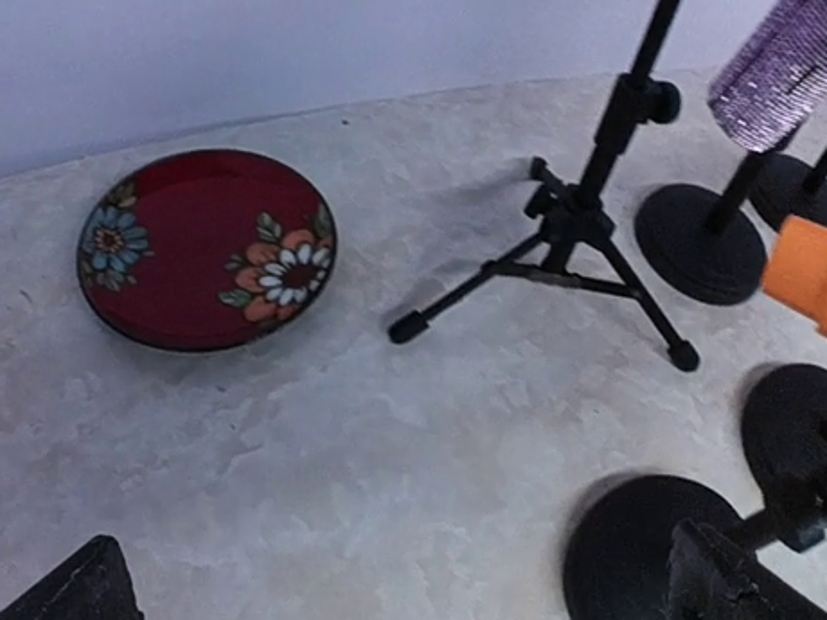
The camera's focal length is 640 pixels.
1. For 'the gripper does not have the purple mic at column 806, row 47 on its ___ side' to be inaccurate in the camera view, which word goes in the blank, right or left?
right
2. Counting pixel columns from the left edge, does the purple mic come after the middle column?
yes
